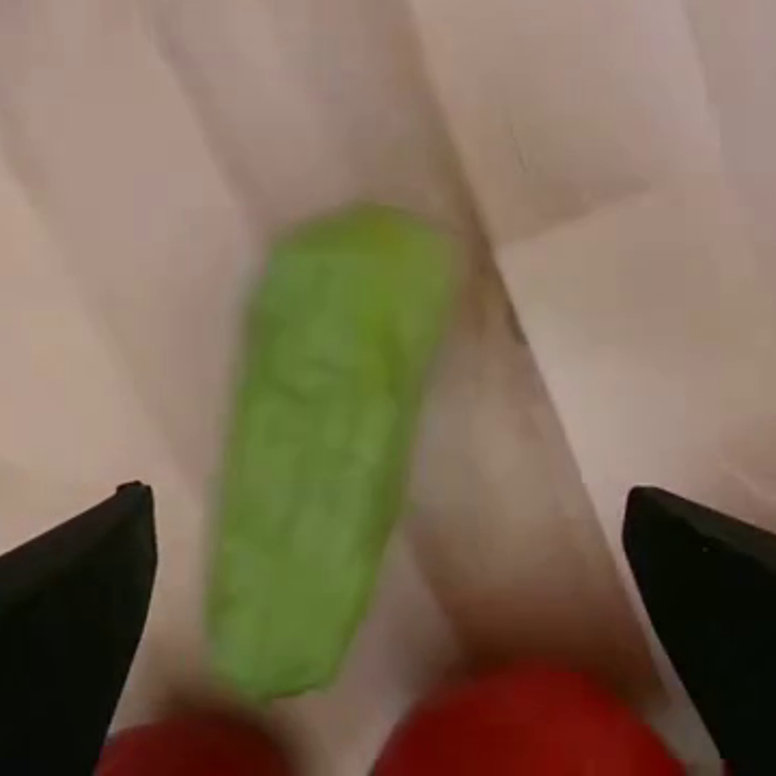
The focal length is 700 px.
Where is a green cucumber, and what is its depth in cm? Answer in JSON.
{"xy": [315, 445], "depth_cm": 13.0}
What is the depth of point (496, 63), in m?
0.131
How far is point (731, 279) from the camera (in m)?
0.136
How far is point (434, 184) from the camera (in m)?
0.141
